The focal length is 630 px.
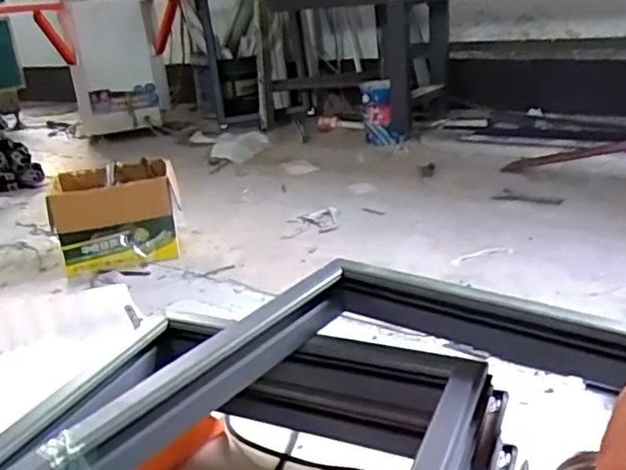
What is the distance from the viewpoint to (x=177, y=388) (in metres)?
0.752

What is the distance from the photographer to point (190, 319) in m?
1.042

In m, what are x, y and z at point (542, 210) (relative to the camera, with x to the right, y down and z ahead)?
(0.728, -0.079, 2.032)

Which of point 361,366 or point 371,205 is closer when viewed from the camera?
point 361,366

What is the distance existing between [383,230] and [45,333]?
41.20 inches

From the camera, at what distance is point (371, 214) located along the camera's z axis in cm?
214.0

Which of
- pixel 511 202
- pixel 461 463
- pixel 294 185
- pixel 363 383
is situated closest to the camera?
pixel 461 463

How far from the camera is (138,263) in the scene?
1.863 meters

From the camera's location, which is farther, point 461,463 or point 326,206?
point 326,206

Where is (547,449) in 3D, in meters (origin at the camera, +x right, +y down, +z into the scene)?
(0.397, 0.365, 1.084)

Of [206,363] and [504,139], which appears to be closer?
[206,363]

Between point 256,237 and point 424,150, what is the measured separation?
1.094 metres

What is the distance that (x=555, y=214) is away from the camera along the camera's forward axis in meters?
1.992

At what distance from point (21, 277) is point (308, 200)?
98.8 cm

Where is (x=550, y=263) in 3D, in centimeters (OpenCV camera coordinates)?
(59.4, 7.1, 160.2)

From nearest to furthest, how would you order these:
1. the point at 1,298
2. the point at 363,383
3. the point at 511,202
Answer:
the point at 363,383
the point at 1,298
the point at 511,202

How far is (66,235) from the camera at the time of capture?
1.747 metres

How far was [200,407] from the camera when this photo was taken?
77.9cm

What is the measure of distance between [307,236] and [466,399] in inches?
48.91

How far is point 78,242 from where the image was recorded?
69.49 inches

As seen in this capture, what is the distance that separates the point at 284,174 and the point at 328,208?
51.0cm

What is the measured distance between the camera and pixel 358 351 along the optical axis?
0.918 m

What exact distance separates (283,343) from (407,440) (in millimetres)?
219
